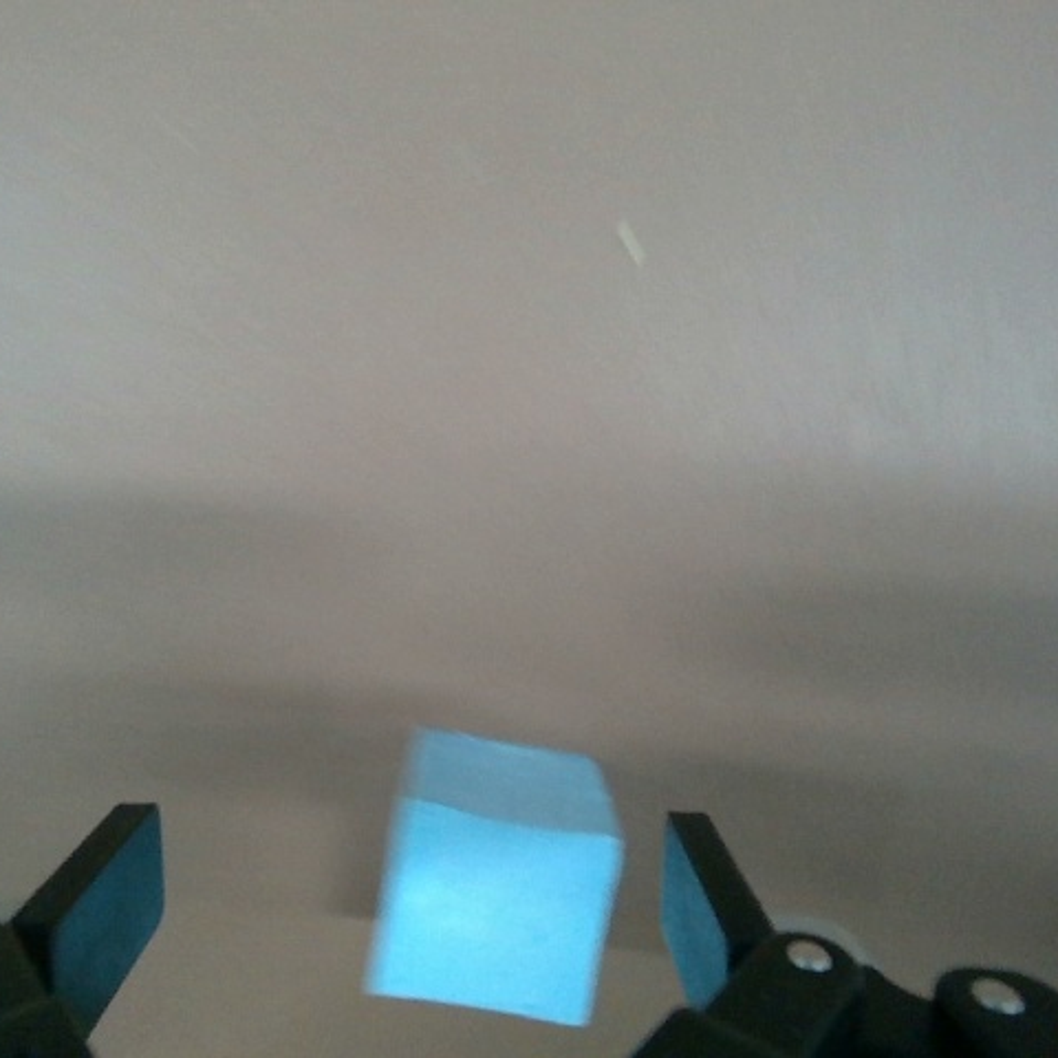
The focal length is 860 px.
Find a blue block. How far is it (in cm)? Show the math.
Pixel: (494, 904)
Opposite edges: (387, 859), (613, 899)
Span in the image = √((613 − 387)² + (899 − 859)²) = 230 px
True span ≈ 5.4 cm
Depth = focal length × true span ÷ span in the image = 860 × 5.4 ÷ 230 = 20.2 cm
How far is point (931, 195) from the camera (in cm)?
26.2
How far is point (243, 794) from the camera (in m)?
0.28
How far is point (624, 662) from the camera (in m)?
0.28
